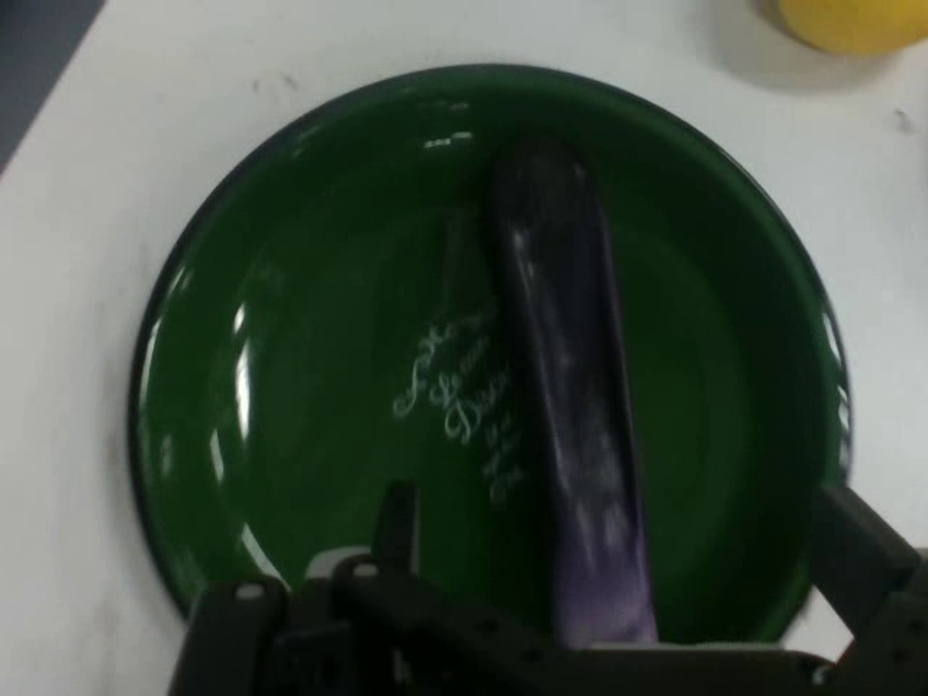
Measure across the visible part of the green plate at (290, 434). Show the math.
Physical size ≈ 22.5 cm
Edge pixels: (144, 325), (846, 369)
Apparent size = √((846 − 144)² + (369 − 325)²) = 703 px
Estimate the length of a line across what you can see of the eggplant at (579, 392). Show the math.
Physical size ≈ 3.1 cm
Edge pixels: (534, 400), (627, 385)
Apparent size = √((627 − 534)² + (400 − 385)²) = 94 px
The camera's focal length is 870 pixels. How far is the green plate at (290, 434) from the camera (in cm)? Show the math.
Depth = focal length × physical size ÷ apparent size = 870 × 22.5 ÷ 703 = 27.8 cm
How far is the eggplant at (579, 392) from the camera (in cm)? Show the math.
Depth = focal length × physical size ÷ apparent size = 870 × 3.1 ÷ 94 = 28.7 cm
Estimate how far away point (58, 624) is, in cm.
28.3
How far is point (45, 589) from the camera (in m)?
0.285
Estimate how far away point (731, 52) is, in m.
0.340
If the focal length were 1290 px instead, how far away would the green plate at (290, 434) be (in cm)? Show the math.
Depth = focal length × physical size ÷ apparent size = 1290 × 22.5 ÷ 703 = 41.3 cm
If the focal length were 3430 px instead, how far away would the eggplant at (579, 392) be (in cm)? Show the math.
Depth = focal length × physical size ÷ apparent size = 3430 × 3.1 ÷ 94 = 113.1 cm
